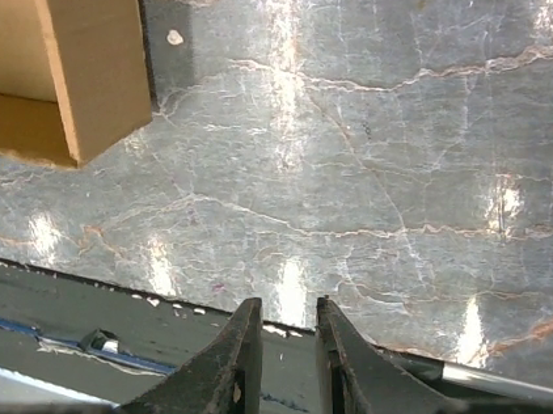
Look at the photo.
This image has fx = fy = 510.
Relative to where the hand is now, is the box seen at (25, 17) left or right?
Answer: Left
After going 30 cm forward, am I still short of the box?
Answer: No
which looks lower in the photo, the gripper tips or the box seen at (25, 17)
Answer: The gripper tips
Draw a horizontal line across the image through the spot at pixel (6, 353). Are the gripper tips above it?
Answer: Yes
